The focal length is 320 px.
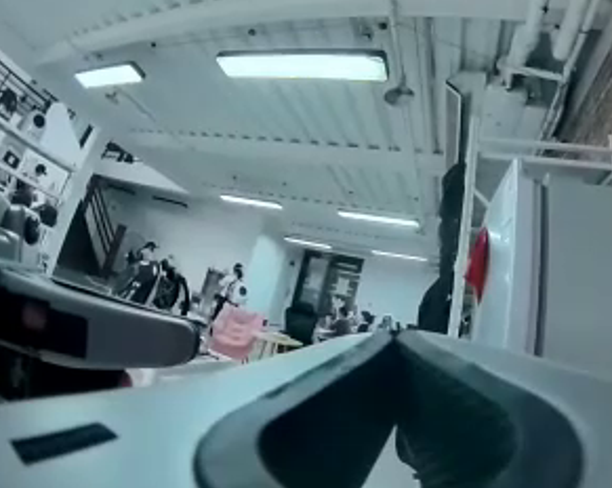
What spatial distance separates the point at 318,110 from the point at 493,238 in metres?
2.708

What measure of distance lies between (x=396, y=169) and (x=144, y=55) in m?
2.919

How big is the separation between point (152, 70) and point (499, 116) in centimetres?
340.3

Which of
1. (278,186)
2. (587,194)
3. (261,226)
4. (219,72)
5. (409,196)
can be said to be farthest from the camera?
(261,226)

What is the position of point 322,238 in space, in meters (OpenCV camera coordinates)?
(0.253, -0.077, 4.972)

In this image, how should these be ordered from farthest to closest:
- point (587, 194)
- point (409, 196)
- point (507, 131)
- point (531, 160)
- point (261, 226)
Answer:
point (261, 226) > point (409, 196) > point (507, 131) > point (531, 160) > point (587, 194)

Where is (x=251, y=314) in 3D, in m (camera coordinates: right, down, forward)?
(-0.824, 1.052, 4.945)

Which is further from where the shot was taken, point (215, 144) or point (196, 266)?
point (196, 266)

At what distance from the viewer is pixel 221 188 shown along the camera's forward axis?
202.37 inches

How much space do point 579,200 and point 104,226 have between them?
891.1 centimetres

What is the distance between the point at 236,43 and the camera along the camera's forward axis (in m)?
2.301

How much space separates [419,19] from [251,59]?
1.124 metres

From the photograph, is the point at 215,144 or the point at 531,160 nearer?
the point at 531,160

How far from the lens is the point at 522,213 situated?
16.48 inches

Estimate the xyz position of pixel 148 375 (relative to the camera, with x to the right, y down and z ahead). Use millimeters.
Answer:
(-691, 576, 1381)

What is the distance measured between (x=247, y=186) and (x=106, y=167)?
9.678 feet

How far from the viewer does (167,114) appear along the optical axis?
3.970 meters

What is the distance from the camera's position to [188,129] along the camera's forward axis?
13.872ft

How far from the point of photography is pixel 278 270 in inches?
207.61

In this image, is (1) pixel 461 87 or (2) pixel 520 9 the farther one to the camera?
(1) pixel 461 87

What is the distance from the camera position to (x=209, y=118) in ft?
12.327

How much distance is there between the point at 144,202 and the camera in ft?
19.997

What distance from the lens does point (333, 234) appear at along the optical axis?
4.895 m
